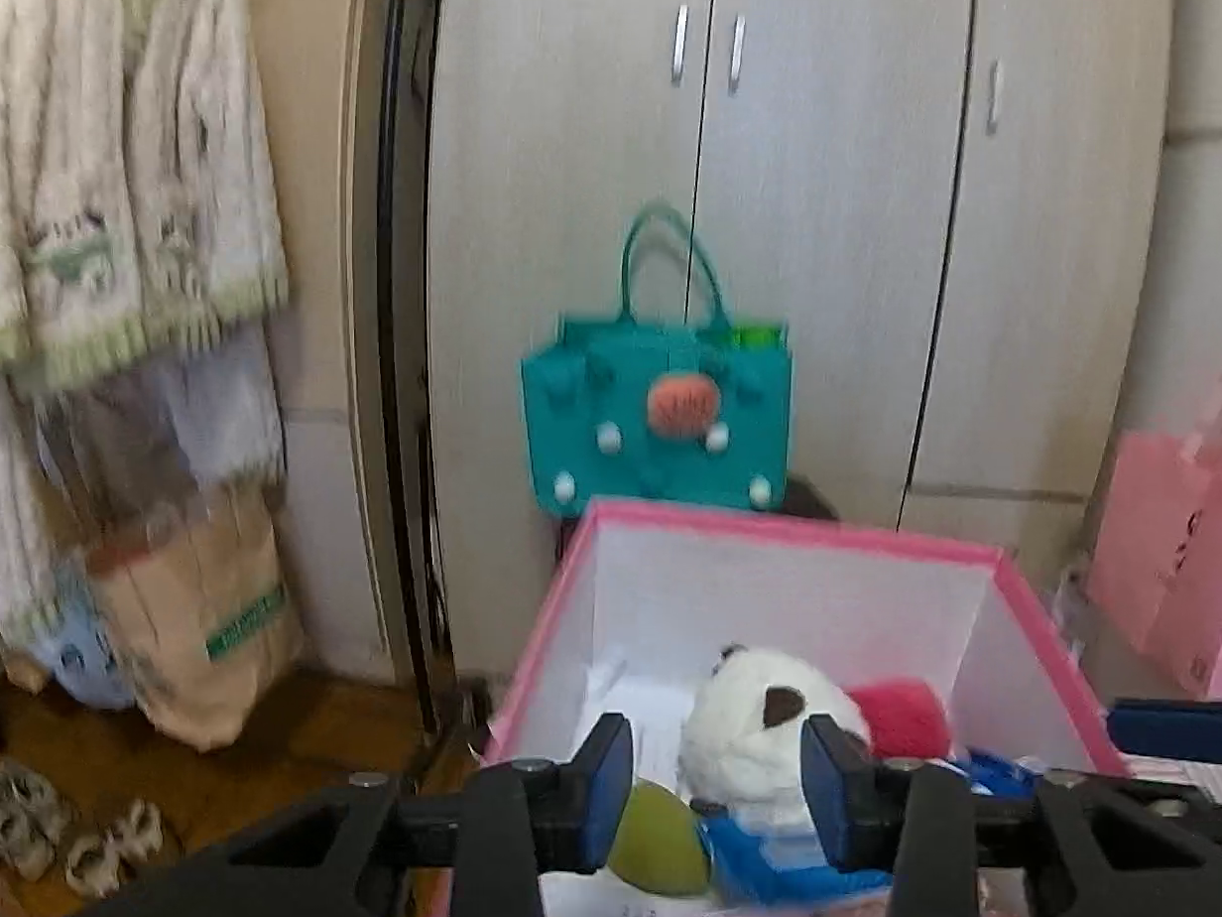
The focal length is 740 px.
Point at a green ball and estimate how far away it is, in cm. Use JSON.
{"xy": [659, 840], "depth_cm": 27.6}
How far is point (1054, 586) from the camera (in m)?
1.17
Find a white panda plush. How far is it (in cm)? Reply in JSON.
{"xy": [763, 720], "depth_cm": 29.1}
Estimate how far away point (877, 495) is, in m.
1.11
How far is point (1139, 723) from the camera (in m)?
0.19
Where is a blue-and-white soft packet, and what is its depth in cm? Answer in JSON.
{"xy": [778, 854], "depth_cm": 24.3}
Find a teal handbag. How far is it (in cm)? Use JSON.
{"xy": [659, 423], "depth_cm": 79.7}
